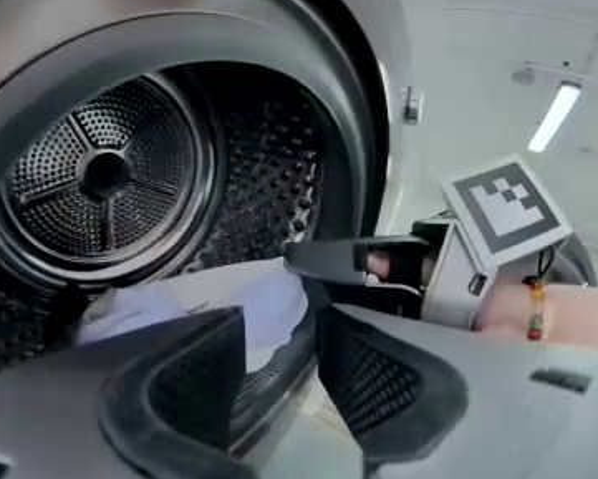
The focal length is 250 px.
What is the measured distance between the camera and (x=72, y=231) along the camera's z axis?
0.414m

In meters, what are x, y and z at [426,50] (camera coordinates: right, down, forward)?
(1.325, -1.802, 1.913)

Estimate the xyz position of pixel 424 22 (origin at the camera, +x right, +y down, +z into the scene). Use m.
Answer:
(1.176, -1.841, 1.582)

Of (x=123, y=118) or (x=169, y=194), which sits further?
(x=169, y=194)

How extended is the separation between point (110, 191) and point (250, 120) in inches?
14.34

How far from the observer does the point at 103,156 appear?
0.413 m

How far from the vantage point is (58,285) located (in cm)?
38.9

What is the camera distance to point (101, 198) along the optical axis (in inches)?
17.47

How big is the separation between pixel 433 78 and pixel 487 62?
661mm

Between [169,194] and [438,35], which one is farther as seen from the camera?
[438,35]

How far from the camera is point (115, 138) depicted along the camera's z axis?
41.7 centimetres

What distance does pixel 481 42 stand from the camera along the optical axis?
152.8cm

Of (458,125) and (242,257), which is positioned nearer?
(242,257)

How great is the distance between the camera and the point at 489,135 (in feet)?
9.318

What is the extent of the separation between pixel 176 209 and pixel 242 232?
0.191 meters

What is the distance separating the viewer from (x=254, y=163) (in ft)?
1.863

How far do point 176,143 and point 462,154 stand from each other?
14.994ft
